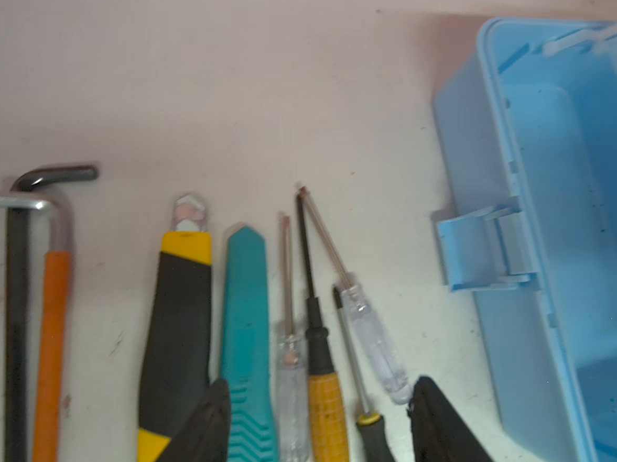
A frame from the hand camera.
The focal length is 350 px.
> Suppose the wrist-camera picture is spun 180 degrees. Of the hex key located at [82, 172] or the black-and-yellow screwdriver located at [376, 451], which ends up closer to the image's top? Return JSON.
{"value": "the black-and-yellow screwdriver"}
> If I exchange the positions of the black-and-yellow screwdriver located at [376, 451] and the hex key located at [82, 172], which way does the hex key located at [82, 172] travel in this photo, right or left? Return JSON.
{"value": "right"}
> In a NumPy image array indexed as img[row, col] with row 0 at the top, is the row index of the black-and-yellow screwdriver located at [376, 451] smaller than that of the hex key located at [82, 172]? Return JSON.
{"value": "no"}
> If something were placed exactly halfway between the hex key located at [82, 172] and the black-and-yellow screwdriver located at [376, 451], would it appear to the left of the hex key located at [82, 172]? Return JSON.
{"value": "no"}
